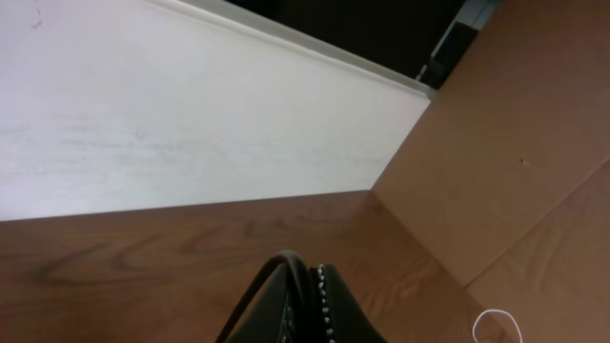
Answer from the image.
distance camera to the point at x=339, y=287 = 3.0 inches
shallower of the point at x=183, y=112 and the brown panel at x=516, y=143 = the point at x=183, y=112
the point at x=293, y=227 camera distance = 28.7 inches
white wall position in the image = x=191, y=113
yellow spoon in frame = no
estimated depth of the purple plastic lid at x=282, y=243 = not in frame
